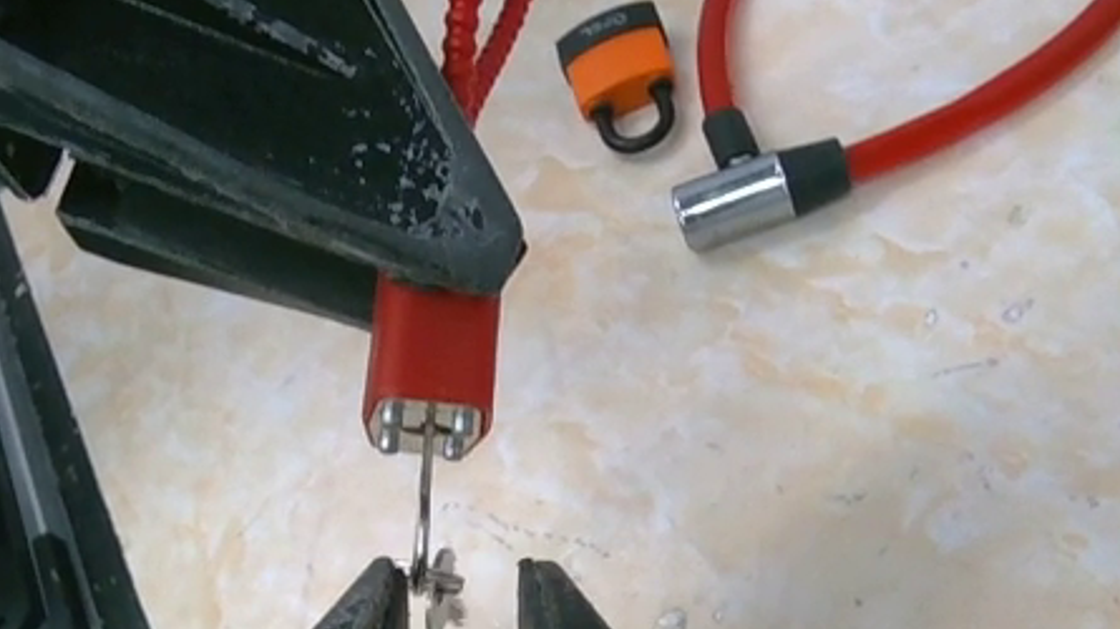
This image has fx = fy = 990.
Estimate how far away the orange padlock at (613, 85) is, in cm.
40.4
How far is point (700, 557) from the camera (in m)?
0.312
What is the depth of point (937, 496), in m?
0.290
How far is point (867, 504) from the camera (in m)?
0.298
